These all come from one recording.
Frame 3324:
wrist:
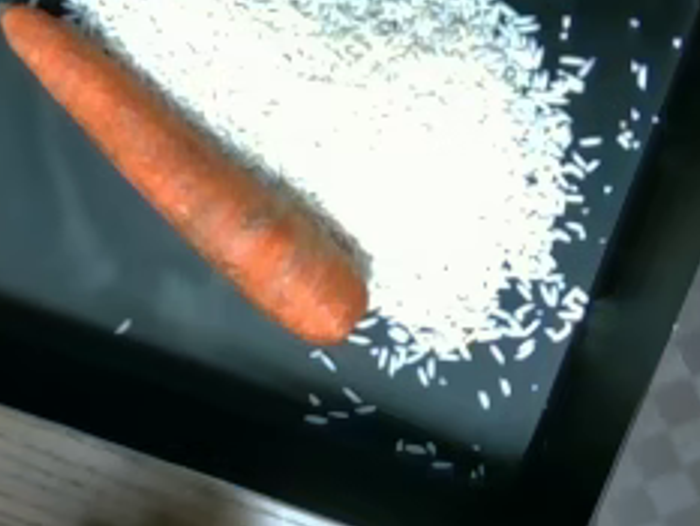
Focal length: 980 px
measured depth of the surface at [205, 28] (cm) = 27.7
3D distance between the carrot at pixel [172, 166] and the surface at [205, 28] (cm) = 4.3
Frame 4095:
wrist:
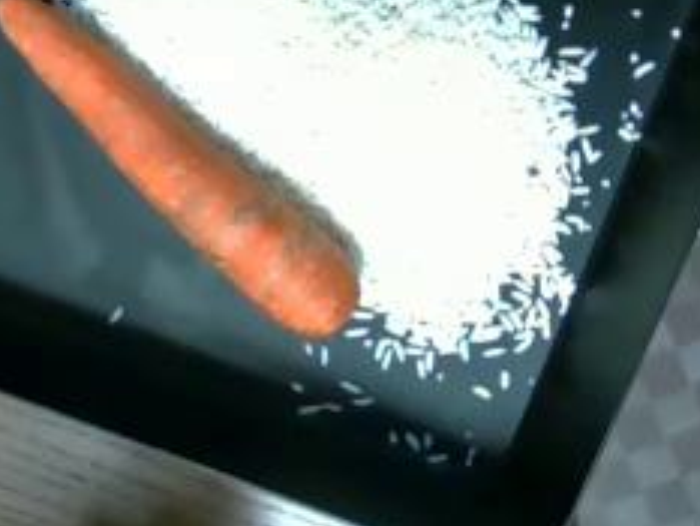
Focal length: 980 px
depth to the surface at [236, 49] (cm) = 27.9
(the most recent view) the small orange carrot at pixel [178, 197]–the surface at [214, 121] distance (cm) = 2.9
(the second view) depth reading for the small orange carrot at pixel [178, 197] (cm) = 26.6
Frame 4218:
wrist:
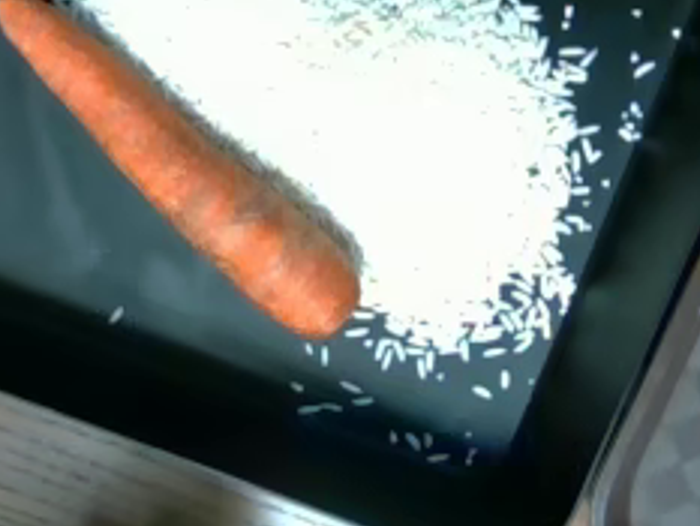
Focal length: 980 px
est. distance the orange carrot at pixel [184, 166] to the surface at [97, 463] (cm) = 10.3
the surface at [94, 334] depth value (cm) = 29.6
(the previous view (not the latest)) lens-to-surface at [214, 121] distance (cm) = 28.2
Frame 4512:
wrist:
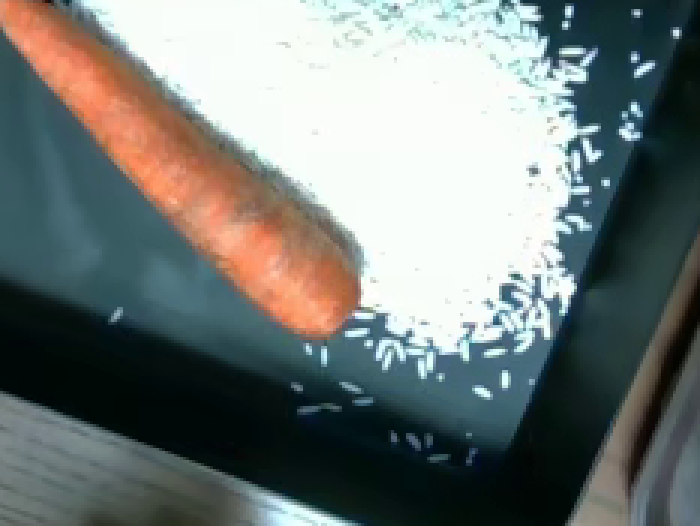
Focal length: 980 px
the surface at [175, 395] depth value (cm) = 29.4
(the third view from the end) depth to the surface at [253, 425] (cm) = 29.6
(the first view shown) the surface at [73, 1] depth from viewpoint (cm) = 27.5
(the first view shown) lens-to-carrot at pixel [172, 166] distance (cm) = 26.5
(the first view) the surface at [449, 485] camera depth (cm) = 30.2
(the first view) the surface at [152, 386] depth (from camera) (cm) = 29.7
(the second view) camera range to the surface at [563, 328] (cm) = 29.6
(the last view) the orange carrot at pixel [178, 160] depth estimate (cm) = 26.6
